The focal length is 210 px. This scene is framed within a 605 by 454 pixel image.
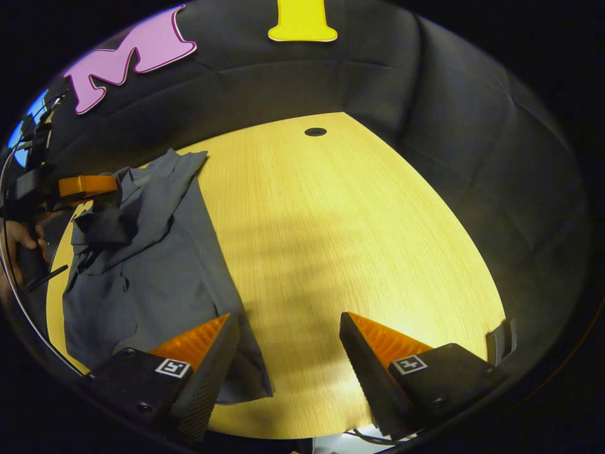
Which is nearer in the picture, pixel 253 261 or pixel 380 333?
pixel 380 333

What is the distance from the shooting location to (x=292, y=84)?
397mm

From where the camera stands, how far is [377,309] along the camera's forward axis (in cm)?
19.4

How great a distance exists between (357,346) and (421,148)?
64.4cm

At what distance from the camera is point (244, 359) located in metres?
0.159

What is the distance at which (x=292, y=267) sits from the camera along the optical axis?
0.238 metres

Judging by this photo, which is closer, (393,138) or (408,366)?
(408,366)

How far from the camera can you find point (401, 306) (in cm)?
19.2

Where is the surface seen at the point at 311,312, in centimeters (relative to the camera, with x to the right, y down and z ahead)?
(1.2, 10.4, 20.1)

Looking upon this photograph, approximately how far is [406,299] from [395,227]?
111 millimetres

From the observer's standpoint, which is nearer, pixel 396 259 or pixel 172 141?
pixel 396 259

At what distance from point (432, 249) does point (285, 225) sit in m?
0.207

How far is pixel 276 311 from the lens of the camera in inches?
8.06

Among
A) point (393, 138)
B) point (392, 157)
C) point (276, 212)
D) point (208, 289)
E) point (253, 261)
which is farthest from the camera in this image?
point (393, 138)

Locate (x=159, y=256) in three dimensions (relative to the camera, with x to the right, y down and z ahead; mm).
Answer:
(-220, 51, 255)

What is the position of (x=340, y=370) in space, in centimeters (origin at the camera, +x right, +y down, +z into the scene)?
(4.4, 16.5, 15.5)

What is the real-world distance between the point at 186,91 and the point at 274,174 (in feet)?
1.116

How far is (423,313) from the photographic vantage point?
0.595ft

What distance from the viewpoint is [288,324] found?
0.637 ft

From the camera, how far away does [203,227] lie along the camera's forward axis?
0.924 ft

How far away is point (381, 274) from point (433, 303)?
8.2 centimetres

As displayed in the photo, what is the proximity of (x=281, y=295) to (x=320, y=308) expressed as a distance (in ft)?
0.155

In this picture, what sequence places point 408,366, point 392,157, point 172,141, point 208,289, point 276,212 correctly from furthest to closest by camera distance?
1. point 172,141
2. point 392,157
3. point 276,212
4. point 208,289
5. point 408,366
